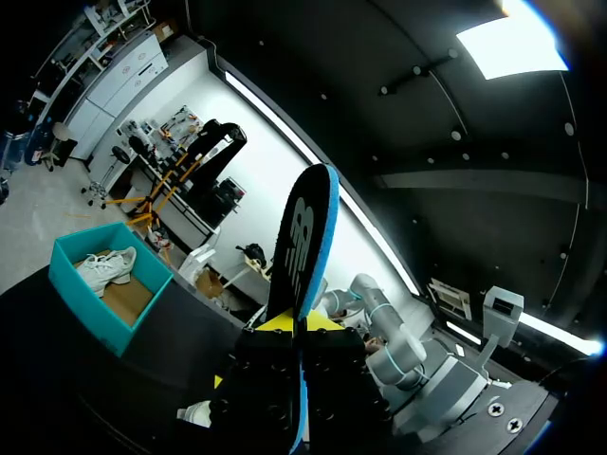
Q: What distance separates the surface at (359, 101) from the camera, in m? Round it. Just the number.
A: 2.2
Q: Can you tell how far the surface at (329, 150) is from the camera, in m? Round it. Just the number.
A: 2.9
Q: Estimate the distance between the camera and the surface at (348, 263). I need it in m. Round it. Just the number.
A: 3.7
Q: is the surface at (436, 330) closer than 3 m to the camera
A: nope
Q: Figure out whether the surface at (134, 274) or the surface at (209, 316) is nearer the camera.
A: surface at (134, 274)
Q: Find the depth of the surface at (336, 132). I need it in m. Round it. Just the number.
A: 2.9
